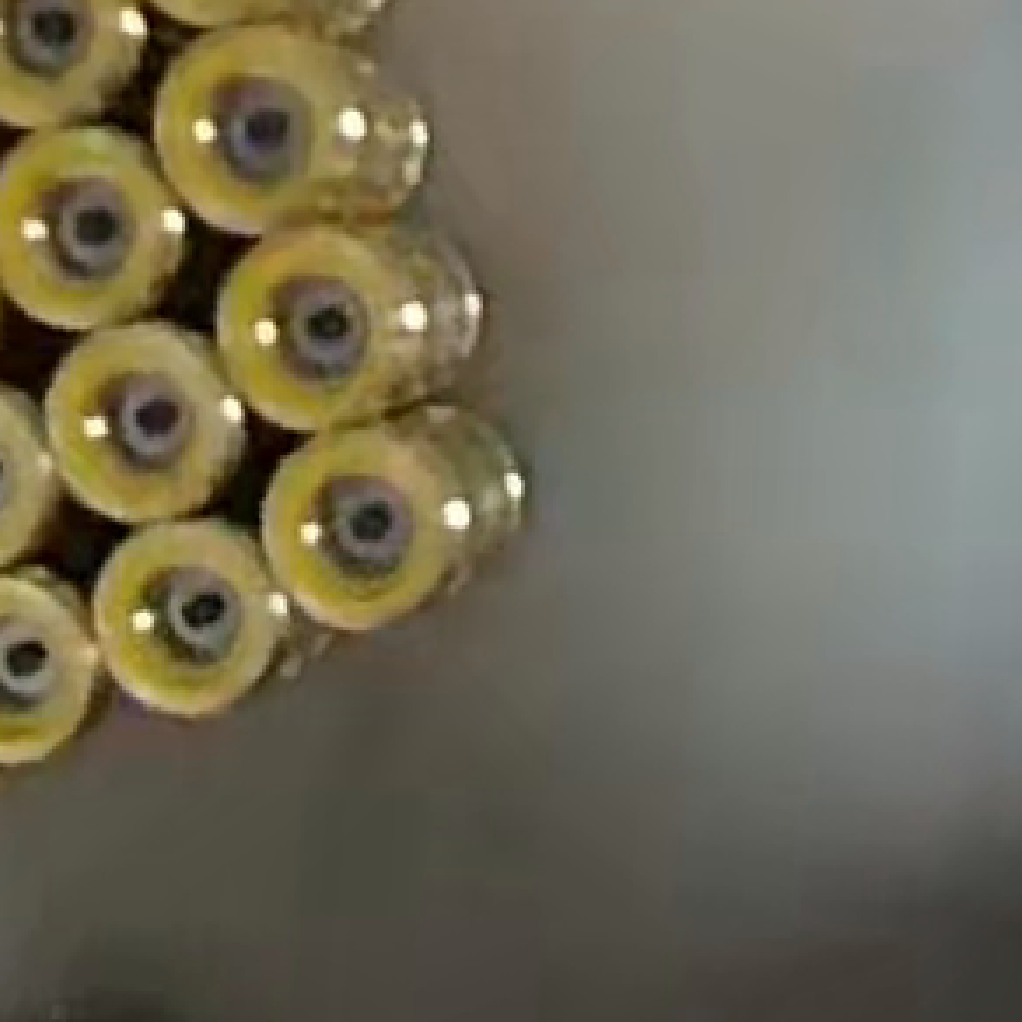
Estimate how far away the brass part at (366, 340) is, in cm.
41.2
